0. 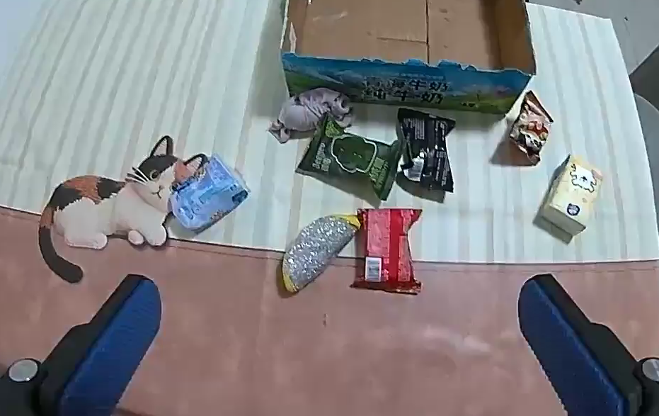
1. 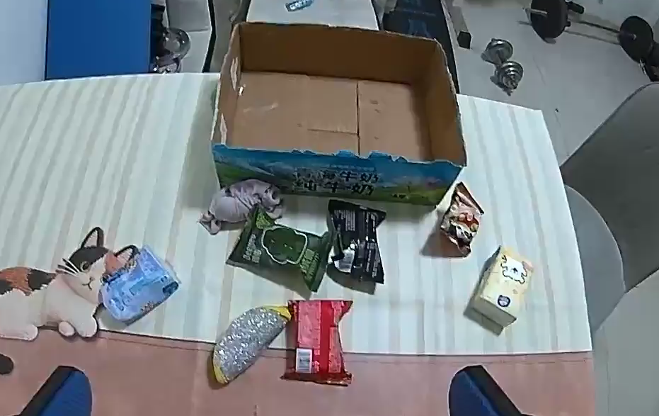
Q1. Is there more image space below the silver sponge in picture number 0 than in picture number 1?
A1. yes

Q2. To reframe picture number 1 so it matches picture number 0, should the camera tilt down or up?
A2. down

